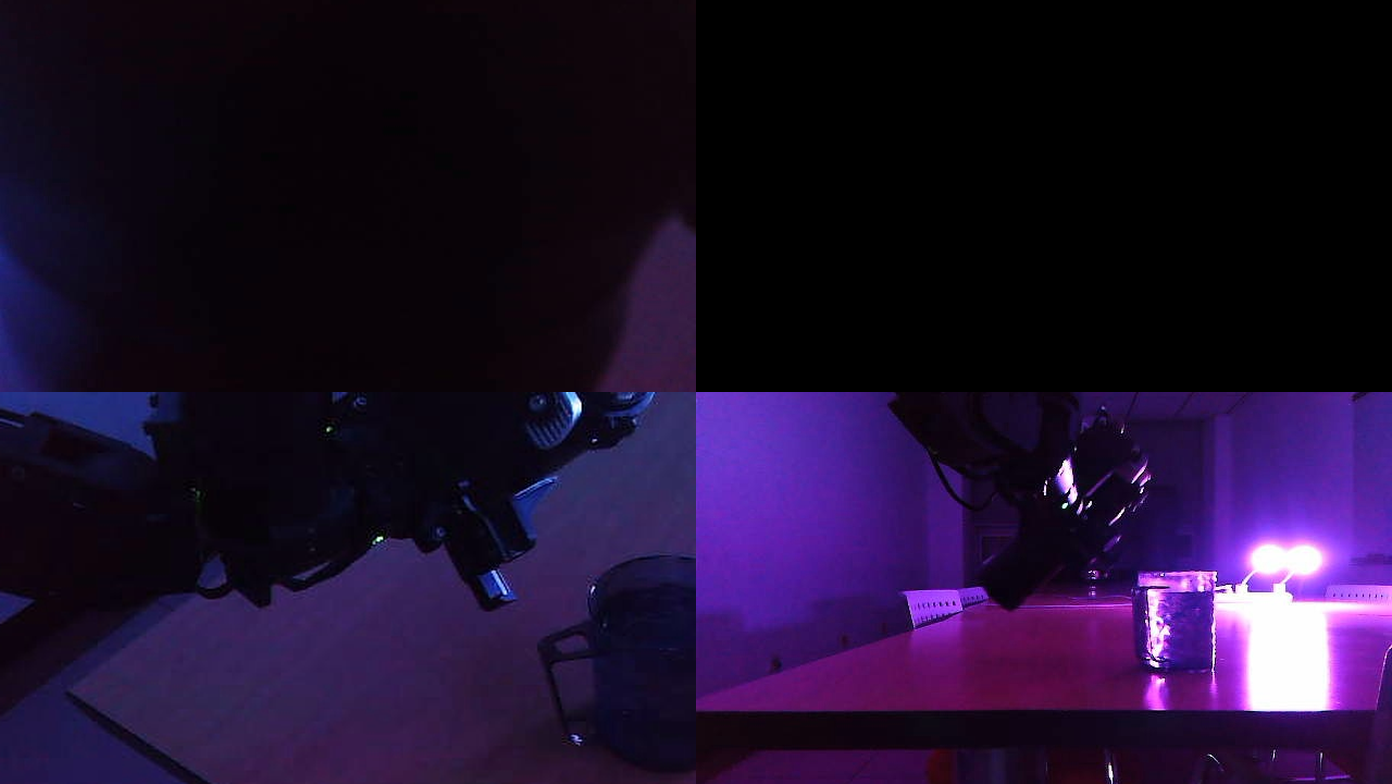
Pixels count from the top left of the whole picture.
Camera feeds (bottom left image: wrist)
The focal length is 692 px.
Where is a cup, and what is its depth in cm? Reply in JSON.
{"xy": [667, 660], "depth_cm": 33.9}
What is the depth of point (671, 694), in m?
0.354
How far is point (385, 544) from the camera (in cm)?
62.2
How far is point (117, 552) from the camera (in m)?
0.276
